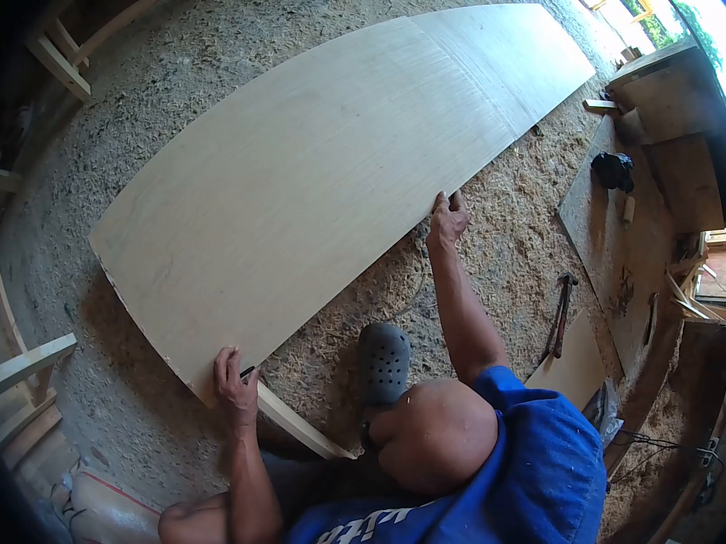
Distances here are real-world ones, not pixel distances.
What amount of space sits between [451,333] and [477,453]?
0.262 metres

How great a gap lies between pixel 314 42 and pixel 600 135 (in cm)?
127.4

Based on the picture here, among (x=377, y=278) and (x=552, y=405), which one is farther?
(x=377, y=278)

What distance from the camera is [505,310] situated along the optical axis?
0.688m

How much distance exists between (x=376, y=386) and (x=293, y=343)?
8.21 inches

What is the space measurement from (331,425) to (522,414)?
54.1cm

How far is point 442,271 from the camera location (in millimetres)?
486

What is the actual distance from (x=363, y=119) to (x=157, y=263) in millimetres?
515

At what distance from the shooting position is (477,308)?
1.403 ft

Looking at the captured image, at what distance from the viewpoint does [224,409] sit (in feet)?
1.364

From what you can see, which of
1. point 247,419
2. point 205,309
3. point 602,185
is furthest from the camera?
point 602,185

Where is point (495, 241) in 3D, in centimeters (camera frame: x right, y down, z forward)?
(35.4, -8.1, 68.2)

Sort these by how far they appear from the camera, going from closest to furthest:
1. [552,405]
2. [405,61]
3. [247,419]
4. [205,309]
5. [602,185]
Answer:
[552,405]
[247,419]
[205,309]
[405,61]
[602,185]

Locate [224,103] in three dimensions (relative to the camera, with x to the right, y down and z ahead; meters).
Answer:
(-0.300, -0.351, 0.453)

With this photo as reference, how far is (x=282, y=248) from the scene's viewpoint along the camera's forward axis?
0.505 metres

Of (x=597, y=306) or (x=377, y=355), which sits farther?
(x=597, y=306)

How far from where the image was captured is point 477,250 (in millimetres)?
670

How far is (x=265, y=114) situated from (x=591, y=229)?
111.7cm

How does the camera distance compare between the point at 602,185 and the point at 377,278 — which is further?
the point at 602,185

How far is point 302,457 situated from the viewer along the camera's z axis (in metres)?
0.553

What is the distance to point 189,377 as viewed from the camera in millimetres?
465

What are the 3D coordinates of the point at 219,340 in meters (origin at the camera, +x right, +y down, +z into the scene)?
(-0.285, 0.134, 0.485)

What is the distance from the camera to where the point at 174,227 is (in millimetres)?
450
